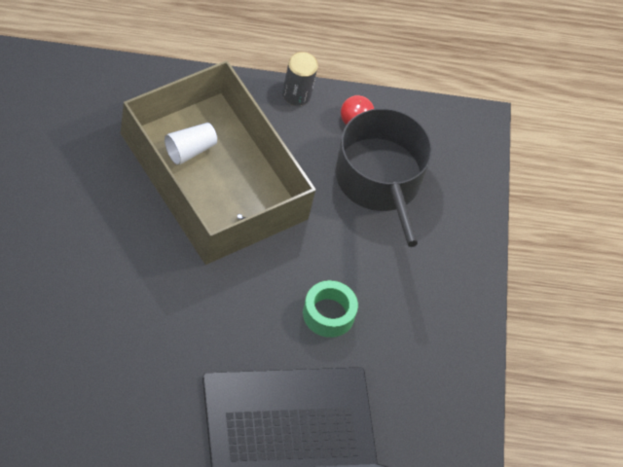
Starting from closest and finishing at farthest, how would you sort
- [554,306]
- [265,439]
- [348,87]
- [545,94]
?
[265,439], [348,87], [554,306], [545,94]

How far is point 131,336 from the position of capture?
14.940 feet

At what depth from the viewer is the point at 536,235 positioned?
563.8 cm

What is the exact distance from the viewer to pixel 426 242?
15.665 ft

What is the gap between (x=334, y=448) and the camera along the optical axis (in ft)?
14.646

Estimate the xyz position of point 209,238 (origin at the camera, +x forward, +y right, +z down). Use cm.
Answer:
(458.0, -21.4, 1.1)

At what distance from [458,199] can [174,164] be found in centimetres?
63.3

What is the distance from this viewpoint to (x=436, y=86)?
585.1 cm

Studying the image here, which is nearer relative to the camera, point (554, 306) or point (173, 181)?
point (173, 181)

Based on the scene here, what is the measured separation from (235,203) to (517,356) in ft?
3.385

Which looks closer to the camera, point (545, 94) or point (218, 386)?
point (218, 386)

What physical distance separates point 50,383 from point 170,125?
2.295 feet

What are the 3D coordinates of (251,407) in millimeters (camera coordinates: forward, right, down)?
(4490, -123, 358)

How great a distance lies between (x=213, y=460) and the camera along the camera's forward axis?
14.481ft

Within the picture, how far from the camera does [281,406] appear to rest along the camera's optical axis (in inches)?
177.17

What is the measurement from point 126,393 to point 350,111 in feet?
2.791

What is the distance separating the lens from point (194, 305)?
15.136ft
